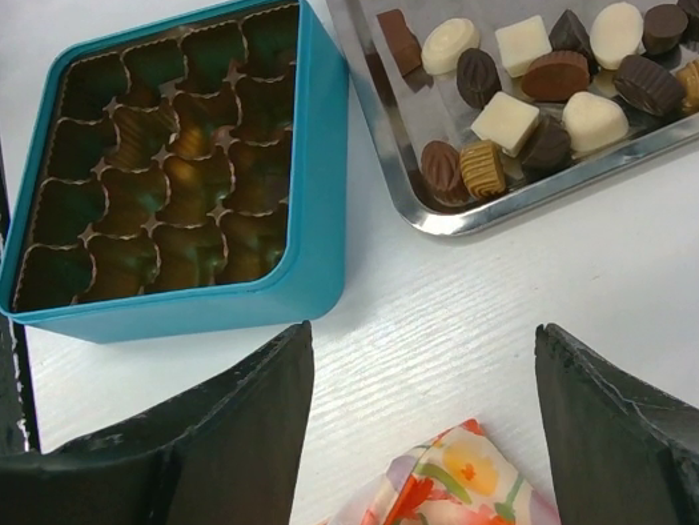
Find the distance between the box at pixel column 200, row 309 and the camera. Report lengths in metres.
About 0.31 m.
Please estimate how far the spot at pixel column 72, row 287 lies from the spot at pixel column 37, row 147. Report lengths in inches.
I'd say 4 in.
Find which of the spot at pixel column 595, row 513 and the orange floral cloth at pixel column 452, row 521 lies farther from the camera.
It would be the orange floral cloth at pixel column 452, row 521.
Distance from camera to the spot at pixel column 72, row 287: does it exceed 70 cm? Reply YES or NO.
NO
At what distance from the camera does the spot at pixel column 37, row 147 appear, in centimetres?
38 cm.
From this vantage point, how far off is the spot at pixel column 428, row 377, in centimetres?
About 29 cm from the camera.
